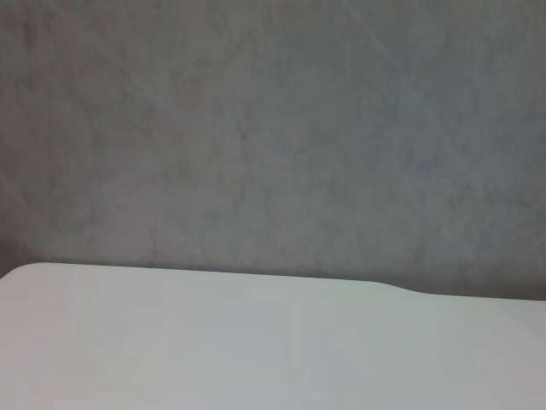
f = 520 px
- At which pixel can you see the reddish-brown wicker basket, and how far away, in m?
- not in this picture
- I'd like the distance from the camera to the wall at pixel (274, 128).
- about 0.526 m
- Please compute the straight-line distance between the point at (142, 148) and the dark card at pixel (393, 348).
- not in this picture
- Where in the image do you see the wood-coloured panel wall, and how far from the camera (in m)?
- not in frame
